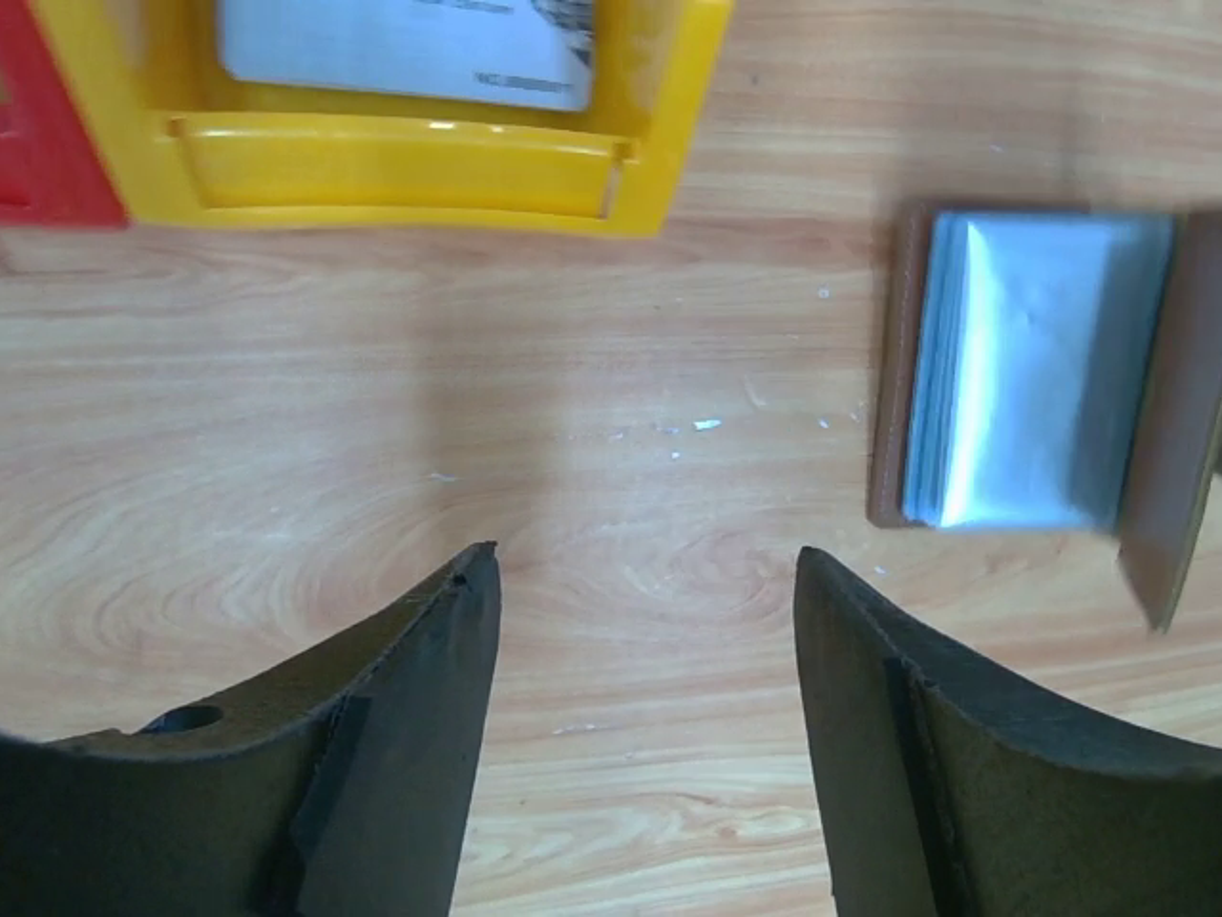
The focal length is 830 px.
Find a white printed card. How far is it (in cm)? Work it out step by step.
Location: (403, 46)
Edges: (220, 55), (592, 55)
Size in the image = 592 - 220 = 372 px
True size ≈ 8.7 cm
Depth = focal length * true size / size in the image = 830 * 8.7 / 372 = 19.4 cm
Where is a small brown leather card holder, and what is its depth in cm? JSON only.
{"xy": [1051, 373], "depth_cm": 25.6}
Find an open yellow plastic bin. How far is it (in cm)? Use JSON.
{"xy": [403, 161], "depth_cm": 17.9}
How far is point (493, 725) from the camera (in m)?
0.248
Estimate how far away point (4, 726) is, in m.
0.213
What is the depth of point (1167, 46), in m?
0.272
